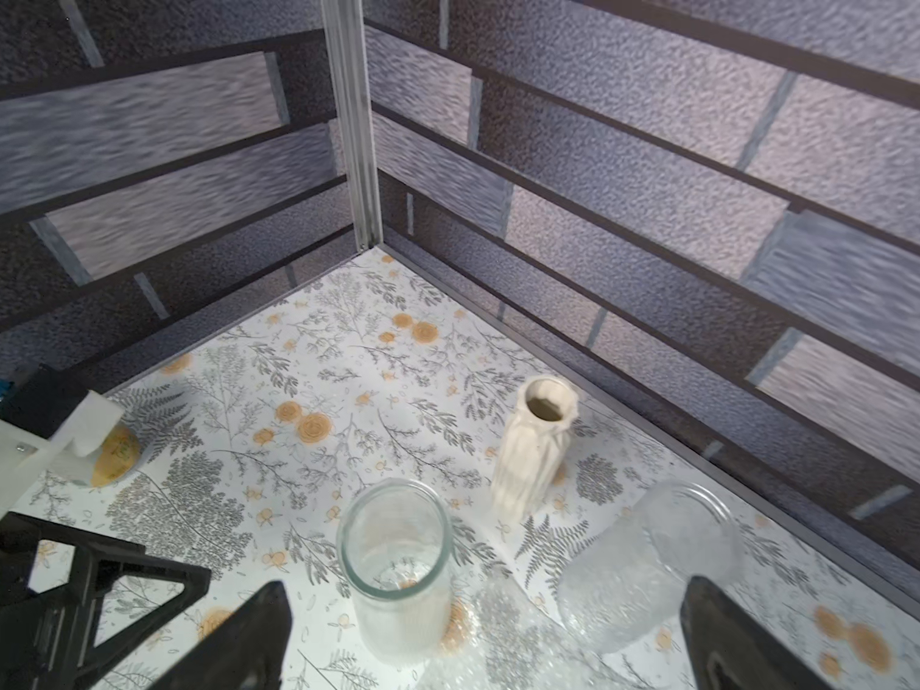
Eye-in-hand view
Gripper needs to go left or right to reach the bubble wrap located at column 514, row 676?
Right.
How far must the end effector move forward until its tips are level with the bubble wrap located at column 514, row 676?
~15.3 centimeters.
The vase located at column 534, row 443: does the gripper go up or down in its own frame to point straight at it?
Down.
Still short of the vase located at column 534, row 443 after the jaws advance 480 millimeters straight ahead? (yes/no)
No.
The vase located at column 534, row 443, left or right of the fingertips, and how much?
Right by 4.3 centimeters.
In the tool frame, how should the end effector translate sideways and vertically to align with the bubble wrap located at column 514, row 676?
Right by 2.8 centimeters and down by 31.1 centimeters.
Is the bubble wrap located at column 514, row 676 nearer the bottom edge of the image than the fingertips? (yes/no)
Yes.
